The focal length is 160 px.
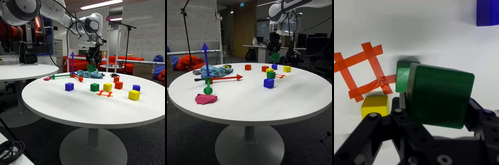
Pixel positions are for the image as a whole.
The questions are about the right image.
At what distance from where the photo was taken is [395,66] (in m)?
0.322

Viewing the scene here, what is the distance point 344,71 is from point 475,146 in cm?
29.2

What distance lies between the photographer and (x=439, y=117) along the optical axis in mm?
142

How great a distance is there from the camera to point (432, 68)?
0.135 meters

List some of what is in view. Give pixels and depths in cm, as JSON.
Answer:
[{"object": "red tape square", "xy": [376, 68], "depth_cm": 31.9}, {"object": "yellow cube", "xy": [375, 105], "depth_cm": 29.5}]

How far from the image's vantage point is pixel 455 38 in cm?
32.1

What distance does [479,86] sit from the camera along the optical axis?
36.2 centimetres

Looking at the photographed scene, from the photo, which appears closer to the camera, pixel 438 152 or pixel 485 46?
pixel 438 152

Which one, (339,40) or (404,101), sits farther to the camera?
(339,40)

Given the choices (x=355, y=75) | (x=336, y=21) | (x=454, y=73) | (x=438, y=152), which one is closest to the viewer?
(x=438, y=152)

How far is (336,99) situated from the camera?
0.328 m

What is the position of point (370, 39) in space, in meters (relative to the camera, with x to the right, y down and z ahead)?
(-0.090, -0.084, 0.299)

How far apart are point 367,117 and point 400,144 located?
31 mm

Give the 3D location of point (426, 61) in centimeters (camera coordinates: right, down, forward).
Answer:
(2.1, -4.3, 32.8)

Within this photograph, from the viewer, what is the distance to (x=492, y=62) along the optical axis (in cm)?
34.9

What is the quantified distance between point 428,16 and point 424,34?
0.033 meters

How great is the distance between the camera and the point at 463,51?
1.091 ft

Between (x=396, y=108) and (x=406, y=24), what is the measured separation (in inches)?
8.49
